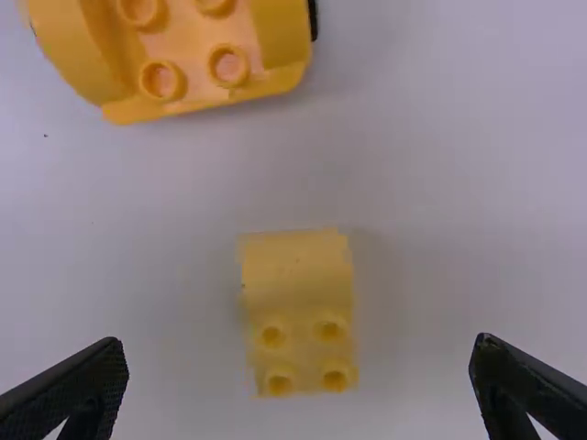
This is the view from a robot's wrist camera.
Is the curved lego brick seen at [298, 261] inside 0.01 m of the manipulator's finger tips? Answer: No.
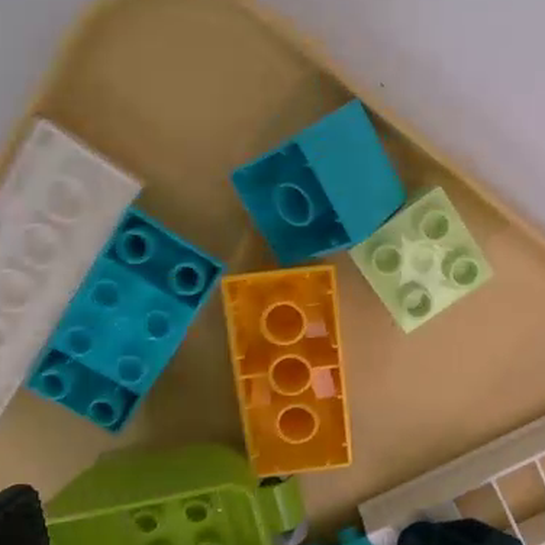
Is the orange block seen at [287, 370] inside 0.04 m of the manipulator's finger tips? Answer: No.
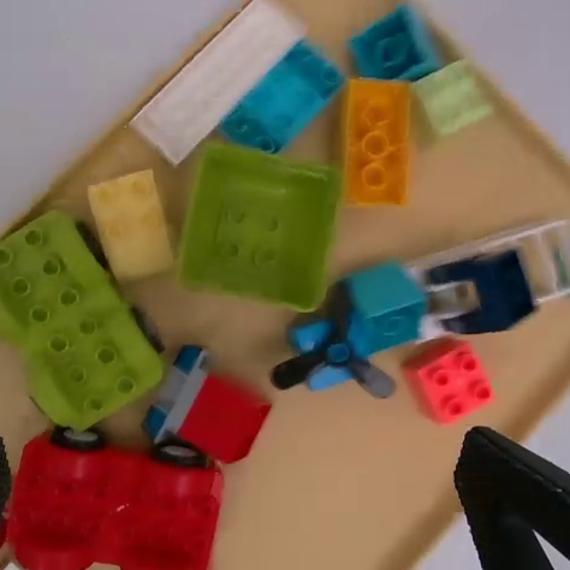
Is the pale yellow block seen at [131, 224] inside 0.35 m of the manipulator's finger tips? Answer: Yes.
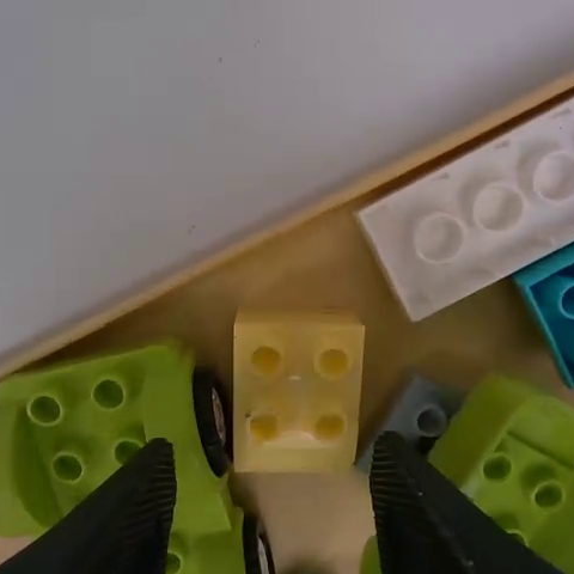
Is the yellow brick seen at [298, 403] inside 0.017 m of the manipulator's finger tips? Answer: No.
